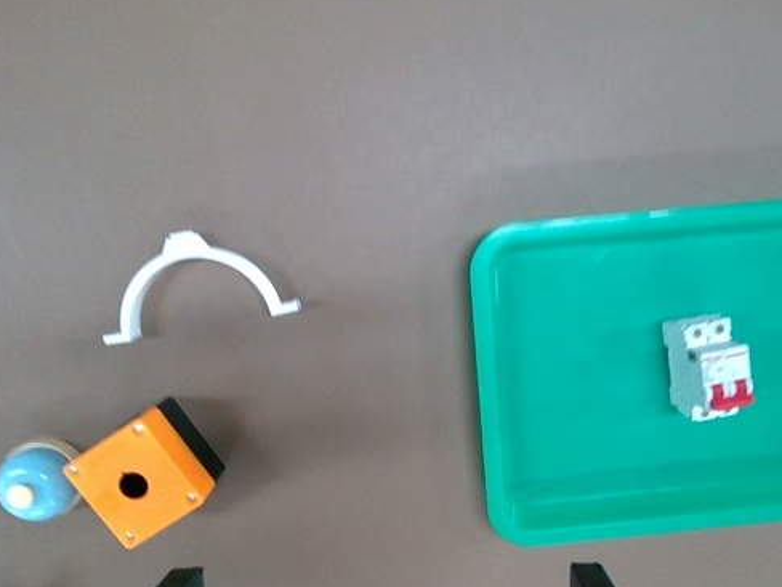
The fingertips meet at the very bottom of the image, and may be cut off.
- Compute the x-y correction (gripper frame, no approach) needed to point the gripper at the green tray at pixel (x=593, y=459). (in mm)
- Move 155 mm to the right and 76 mm down.
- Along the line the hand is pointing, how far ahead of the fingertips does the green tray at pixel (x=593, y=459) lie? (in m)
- Around 0.359 m forward.
